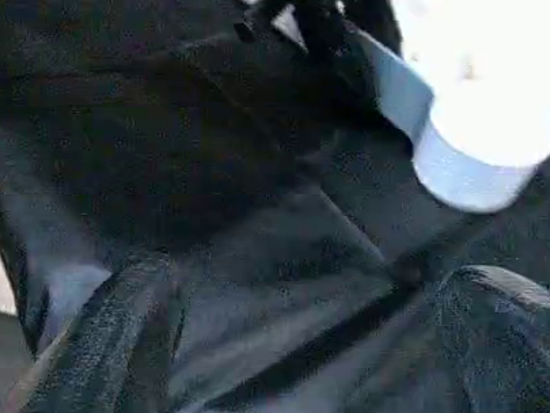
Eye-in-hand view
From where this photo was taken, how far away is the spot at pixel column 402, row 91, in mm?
292 millimetres, roughly.
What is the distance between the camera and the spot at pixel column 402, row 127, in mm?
The spot at pixel column 402, row 127 sits about 301 millimetres away.
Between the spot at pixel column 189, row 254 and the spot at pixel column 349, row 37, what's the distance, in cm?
approx 14.0 centimetres
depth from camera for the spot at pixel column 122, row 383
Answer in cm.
Roughly 6.6 centimetres from the viewpoint.
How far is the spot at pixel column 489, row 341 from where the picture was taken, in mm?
About 85 millimetres.
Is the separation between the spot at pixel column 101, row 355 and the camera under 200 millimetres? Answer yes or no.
Yes
